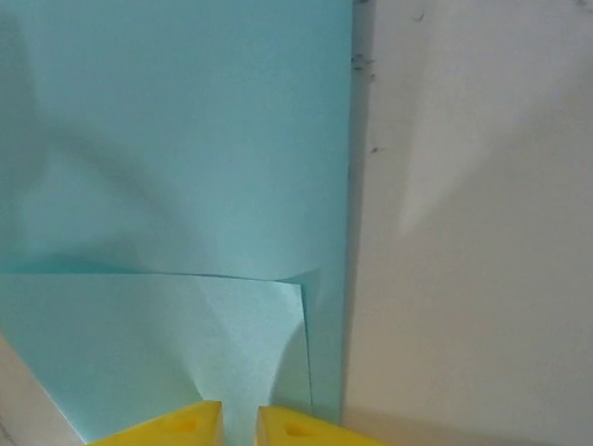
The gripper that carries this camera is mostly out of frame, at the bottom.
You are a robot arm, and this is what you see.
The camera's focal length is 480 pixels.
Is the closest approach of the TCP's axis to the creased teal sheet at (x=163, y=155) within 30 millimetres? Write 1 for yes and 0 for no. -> 0
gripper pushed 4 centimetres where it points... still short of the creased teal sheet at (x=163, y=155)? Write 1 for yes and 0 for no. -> 0
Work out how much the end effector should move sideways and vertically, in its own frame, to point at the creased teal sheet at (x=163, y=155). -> 17 millimetres to the left; 47 millimetres up
